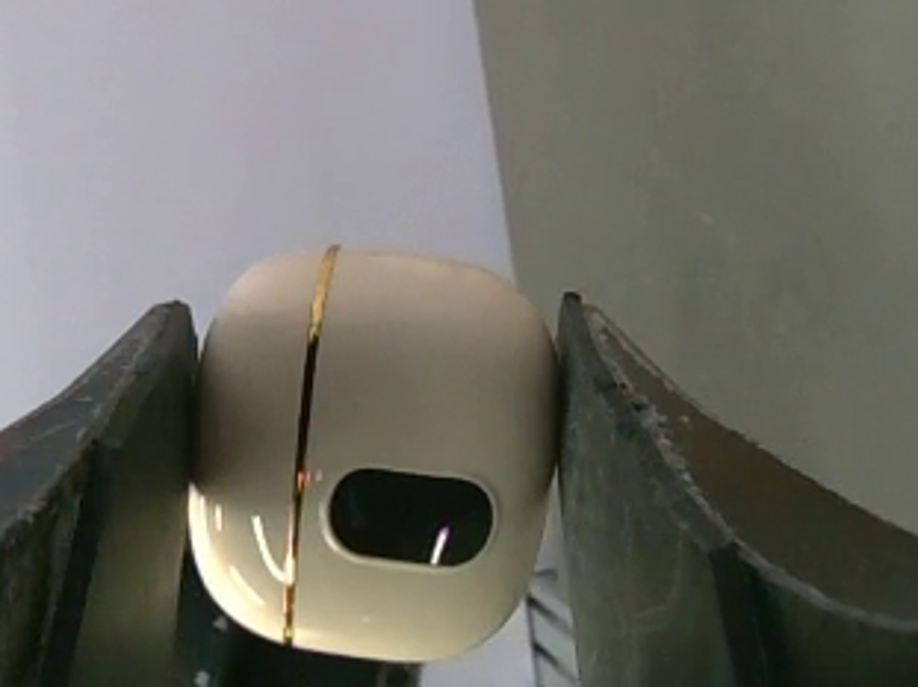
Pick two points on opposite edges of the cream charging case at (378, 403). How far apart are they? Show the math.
Physical size ≈ 4.8 cm
Opposite edges: (352, 657), (394, 255)
Size in the image = √((394 − 352)² + (657 − 255)²) = 404 px
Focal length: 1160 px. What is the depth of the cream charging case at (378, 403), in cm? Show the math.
Distance from the camera = focal length × physical size / size in the image = 1160 × 4.8 / 404 = 13.8 cm
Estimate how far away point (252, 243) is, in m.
0.70
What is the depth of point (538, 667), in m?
0.73
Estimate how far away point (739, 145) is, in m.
0.44
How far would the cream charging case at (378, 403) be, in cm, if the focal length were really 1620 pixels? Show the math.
Distance from the camera = focal length × physical size / size in the image = 1620 × 4.8 / 404 = 19.2 cm
